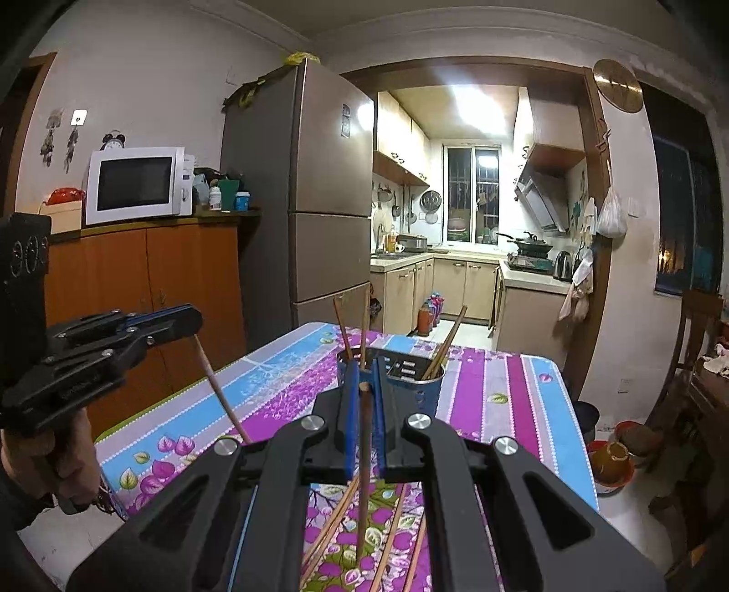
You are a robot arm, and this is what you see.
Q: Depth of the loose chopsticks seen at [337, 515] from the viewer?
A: roughly 25.8 centimetres
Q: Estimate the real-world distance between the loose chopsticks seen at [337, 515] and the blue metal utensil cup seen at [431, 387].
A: roughly 19.7 centimetres
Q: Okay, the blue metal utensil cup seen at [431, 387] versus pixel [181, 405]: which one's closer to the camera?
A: the blue metal utensil cup seen at [431, 387]
